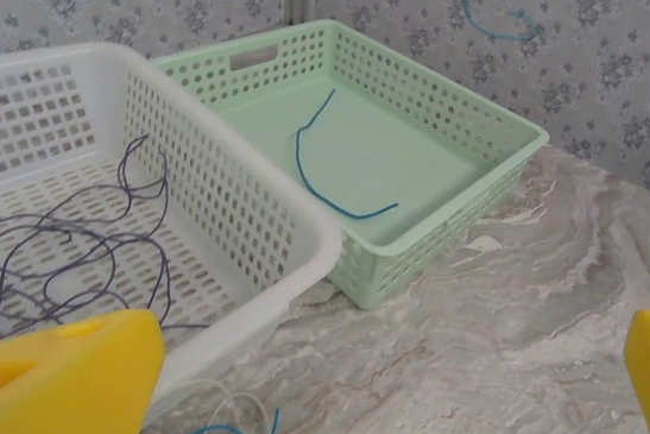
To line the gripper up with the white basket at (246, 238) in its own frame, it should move 10.9 centimeters to the left and 13.1 centimeters down.
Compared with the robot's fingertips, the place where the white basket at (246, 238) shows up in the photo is higher.
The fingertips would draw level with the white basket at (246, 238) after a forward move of 22.1 centimeters.
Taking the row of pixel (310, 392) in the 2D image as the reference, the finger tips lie above it.
